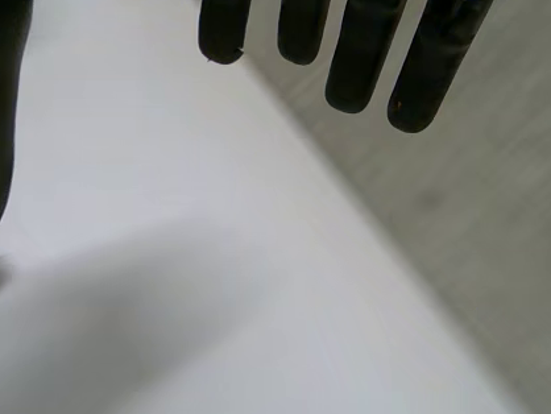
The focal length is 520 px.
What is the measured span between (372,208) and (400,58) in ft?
0.593

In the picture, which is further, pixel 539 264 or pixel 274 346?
pixel 539 264

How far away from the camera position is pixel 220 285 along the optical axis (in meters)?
0.411

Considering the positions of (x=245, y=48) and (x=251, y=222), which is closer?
(x=251, y=222)

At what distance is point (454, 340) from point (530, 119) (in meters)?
0.261

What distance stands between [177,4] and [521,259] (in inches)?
20.21

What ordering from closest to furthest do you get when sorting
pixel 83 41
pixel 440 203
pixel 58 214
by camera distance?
1. pixel 58 214
2. pixel 83 41
3. pixel 440 203

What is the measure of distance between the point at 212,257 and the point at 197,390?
0.383ft

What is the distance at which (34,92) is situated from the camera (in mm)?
387

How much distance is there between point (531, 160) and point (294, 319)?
30.8 centimetres

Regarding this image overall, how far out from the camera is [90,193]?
1.208 ft

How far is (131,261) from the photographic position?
360 mm

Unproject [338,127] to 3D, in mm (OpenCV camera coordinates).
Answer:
(77, -100, 660)

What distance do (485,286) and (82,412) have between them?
477mm

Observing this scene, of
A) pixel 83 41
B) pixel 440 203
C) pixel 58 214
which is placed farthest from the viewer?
pixel 440 203

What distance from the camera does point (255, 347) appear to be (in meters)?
0.398

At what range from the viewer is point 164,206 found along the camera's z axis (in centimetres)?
41.9

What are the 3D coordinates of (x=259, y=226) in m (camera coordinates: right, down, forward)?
(-0.017, 0.018, 0.495)

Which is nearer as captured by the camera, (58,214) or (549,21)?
(58,214)

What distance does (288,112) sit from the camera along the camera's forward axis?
68.9 cm

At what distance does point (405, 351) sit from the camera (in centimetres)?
54.4

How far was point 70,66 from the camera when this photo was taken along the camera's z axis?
0.437 metres

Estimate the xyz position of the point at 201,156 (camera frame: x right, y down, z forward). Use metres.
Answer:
(-0.072, -0.049, 0.495)
